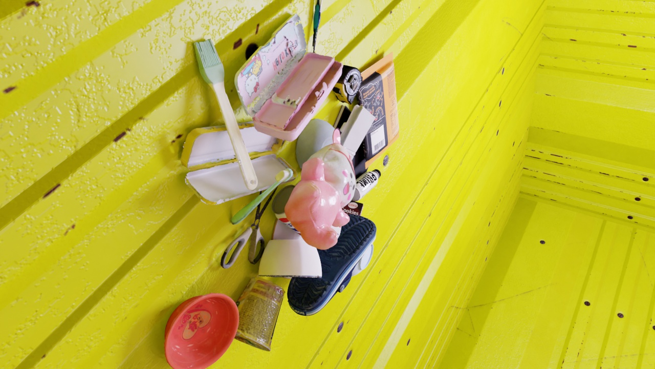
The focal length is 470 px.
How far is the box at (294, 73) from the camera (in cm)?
72.4
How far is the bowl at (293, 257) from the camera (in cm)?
85.8
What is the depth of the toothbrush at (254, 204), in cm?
71.7
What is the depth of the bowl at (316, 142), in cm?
90.4
